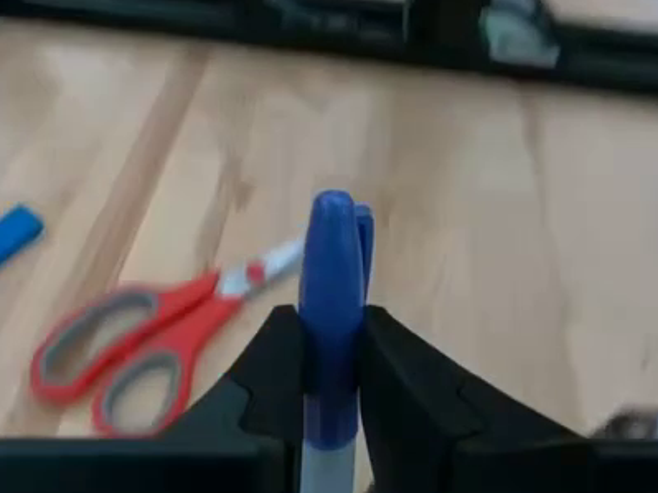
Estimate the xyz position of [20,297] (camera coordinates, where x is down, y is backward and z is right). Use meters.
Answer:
(0.026, -0.256, -0.157)

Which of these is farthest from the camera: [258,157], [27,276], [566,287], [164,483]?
[258,157]

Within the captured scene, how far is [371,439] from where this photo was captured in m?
0.089

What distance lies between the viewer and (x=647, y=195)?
35.6 centimetres

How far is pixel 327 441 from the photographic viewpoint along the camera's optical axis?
0.353ft

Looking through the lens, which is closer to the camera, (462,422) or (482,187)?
(462,422)

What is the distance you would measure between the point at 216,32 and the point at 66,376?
0.282 metres

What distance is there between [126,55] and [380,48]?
192 millimetres

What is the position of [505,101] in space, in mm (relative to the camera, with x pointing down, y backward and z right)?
(-106, -400, 127)

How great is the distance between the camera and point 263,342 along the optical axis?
8.7cm

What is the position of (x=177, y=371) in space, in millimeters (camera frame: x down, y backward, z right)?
(57, -238, -69)

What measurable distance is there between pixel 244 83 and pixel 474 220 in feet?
0.614

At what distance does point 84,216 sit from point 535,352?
251 millimetres

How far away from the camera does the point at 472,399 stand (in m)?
0.069

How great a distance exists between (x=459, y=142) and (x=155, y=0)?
0.261 m

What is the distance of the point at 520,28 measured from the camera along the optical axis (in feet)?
1.348

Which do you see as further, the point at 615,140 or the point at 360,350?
the point at 615,140

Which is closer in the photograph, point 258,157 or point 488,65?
point 258,157

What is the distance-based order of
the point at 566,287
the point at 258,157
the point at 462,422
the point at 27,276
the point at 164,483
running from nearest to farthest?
the point at 164,483 < the point at 462,422 < the point at 27,276 < the point at 566,287 < the point at 258,157

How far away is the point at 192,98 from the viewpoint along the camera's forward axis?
36.5 centimetres

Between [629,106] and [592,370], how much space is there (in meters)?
0.231

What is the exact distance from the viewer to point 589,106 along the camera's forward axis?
1.333ft

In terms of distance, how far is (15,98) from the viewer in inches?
13.61
